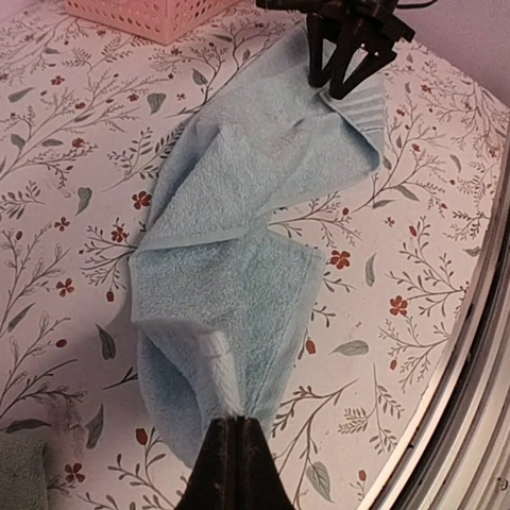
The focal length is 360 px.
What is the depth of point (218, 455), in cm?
7.3
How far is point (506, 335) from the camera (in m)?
0.273
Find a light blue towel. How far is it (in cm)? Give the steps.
Pixel: (226, 289)
Opposite edges: (151, 208), (320, 278)
Size in the image = √((320 - 151)² + (278 - 208)²) = 183 px
Real size ≈ 14.2 cm
Depth = focal length × real size / size in the image = 360 × 14.2 / 183 = 27.9 cm
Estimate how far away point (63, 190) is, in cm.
28.2
